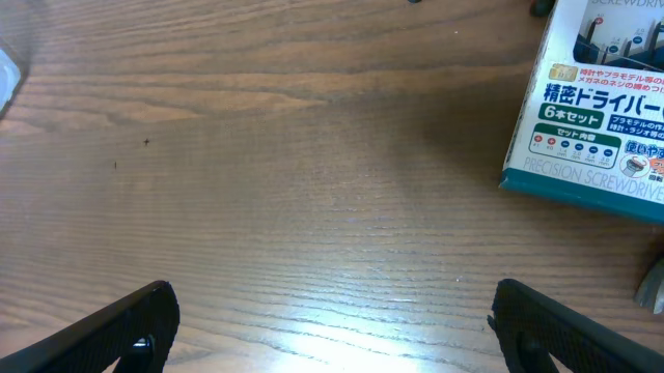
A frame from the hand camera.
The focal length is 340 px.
Q: Still short of the box seen at column 584, row 160 after the jaws advance 20 centimeters straight ahead?
A: No.
Q: In the tool frame, what's the up-or-down component of the offset to the box seen at column 584, row 160 from the tool axis? I need it in centimetres.
A: It's 1.2 centimeters up.
Q: how far left-right is the box seen at column 584, row 160 relative to the hand
I need it in centimetres.
A: I'd say 13.0 centimeters right.
